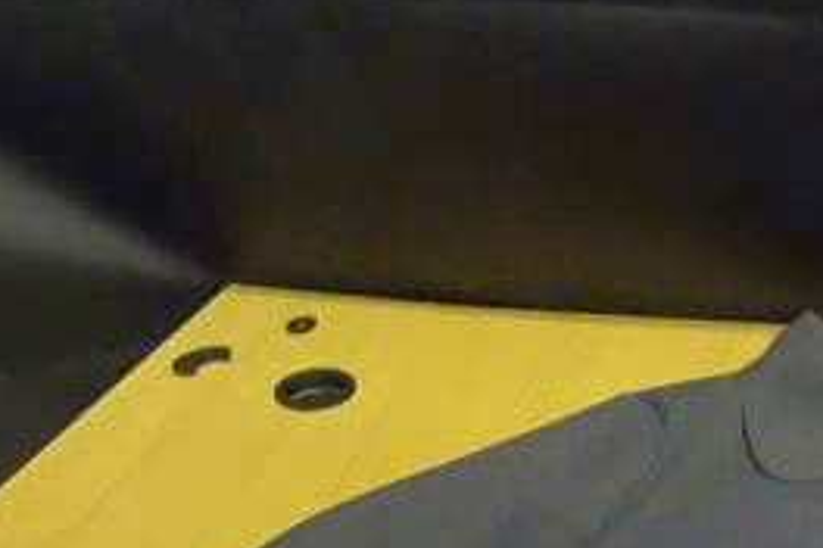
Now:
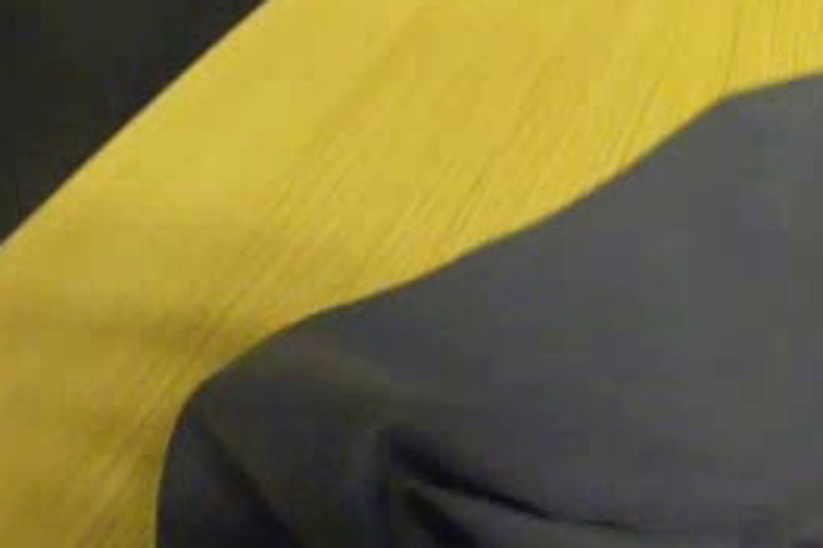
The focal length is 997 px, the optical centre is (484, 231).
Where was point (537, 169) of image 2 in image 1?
out of view
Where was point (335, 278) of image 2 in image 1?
out of view
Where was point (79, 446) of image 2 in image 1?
out of view
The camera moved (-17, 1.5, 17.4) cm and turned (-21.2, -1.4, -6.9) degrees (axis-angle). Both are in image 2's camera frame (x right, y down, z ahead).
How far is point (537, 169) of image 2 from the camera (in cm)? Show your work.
In image 1: out of view, so can't triangulate
Estimated depth ≈ 32.7 cm
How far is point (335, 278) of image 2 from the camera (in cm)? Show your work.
In image 1: out of view, so can't triangulate
Estimated depth ≈ 28.3 cm
